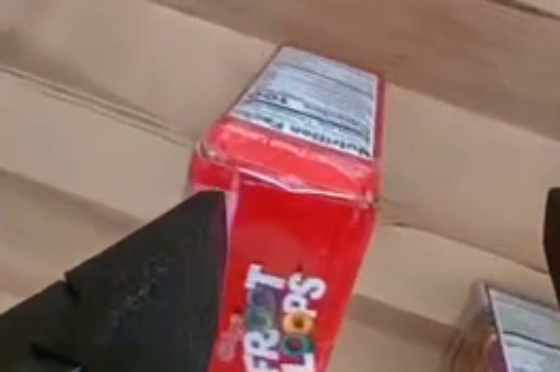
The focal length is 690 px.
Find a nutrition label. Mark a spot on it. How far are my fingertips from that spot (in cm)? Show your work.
Where the fingertips would meet: at (391, 217), depth ≈ 10.9 cm
Nutrition label: at (307, 98), depth ≈ 19.0 cm
Ahead = object depth - fingertip depth = 19.0 - 10.9 = 8.1 cm
Right of the fingertips ≈ -1.5 cm
Down from the fingertips ≈ -1.9 cm
Distance = sqrt(ahead^2 + right^2 + down^2) = sqrt(8.1^2 + (-1.5)^2 + (-1.9)^2) = 8.5 cm
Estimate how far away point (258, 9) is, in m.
0.261
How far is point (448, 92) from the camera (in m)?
0.261
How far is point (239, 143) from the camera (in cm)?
15.1
